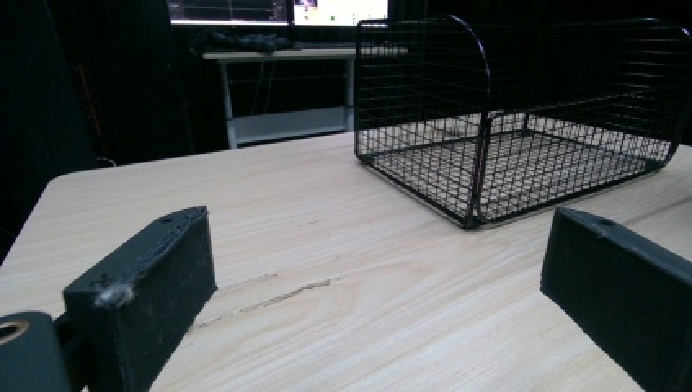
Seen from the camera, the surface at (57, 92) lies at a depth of 132 centimeters.
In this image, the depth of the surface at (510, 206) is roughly 34 centimeters.
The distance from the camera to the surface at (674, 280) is 7 centimeters.
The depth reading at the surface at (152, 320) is 6 centimeters.
